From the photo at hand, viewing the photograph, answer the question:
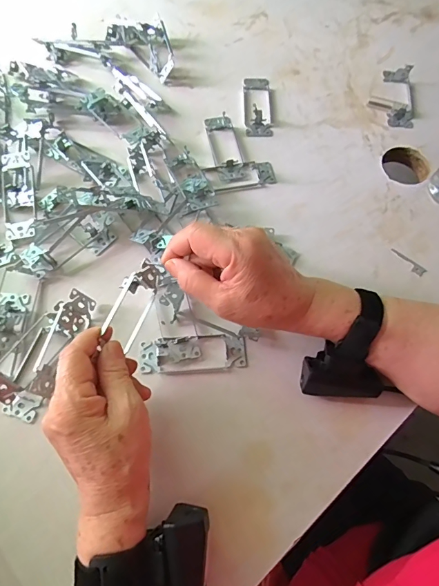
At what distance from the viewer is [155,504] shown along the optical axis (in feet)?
1.099

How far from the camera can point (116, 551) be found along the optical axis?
10.55 inches

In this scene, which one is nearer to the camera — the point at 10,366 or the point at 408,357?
the point at 408,357

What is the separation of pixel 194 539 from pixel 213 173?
38.1cm

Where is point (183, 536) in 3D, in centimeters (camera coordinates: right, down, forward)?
(-2.7, 17.9, 28.5)

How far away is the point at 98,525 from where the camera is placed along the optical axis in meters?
0.274

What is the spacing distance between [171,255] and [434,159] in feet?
1.221

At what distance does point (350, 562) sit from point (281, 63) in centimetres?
63.2

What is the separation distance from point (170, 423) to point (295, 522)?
0.139 m

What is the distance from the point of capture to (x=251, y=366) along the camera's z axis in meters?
0.390

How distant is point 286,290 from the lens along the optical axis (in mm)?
324

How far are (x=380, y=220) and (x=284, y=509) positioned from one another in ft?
1.078

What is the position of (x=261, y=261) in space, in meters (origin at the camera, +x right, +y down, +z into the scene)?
(0.033, -0.025, 0.309)

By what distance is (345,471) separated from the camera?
13.91 inches

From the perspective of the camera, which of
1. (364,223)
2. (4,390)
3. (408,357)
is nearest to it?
(408,357)

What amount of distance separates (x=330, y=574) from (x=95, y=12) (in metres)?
0.784

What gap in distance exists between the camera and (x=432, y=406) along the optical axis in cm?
34.8

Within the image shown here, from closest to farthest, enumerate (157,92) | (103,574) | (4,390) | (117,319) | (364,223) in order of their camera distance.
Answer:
(103,574) → (4,390) → (117,319) → (364,223) → (157,92)

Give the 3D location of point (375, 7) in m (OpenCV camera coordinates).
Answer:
(0.243, -0.446, 0.605)

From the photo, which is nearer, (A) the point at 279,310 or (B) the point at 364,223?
(A) the point at 279,310

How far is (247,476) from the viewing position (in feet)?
1.156

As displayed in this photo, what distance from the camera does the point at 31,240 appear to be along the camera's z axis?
434 millimetres

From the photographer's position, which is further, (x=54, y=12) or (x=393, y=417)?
(x=54, y=12)
